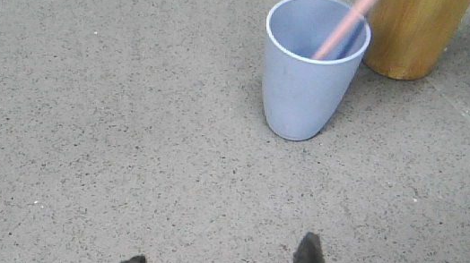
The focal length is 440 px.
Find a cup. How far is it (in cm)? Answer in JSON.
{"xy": [311, 75], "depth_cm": 32.0}
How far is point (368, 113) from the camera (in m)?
0.43
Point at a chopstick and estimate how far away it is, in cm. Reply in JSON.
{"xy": [343, 31], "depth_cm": 34.4}
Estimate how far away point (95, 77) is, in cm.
43.8
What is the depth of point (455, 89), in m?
0.45
